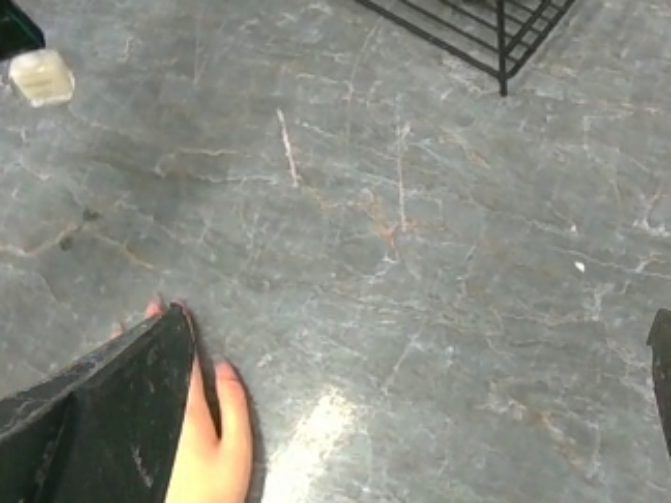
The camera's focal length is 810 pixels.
Question: Please report the distance between the lens and point (431, 274). Roughly is fine.
Answer: approx. 55 cm

Question: Range to point (38, 148)? Roughly is fine.
Answer: approx. 66 cm

Question: farther from camera: point (117, 34) than point (104, 406)?
Answer: yes

Question: Determine whether point (63, 94) is located at a distance greater than 100 cm from the camera.
Answer: no

Question: What's the distance to point (222, 334) from the camera position? Roughly is fine.
Answer: approx. 57 cm

Question: How far from the camera would you say point (251, 195) is? Roughly is fine.
Answer: approx. 60 cm

Question: Please give distance of point (222, 334) from point (104, 406). Roughly is fine.
Answer: approx. 46 cm

Question: How far are point (251, 195) and point (38, 148) from each other? Roughly is fine.
Answer: approx. 19 cm

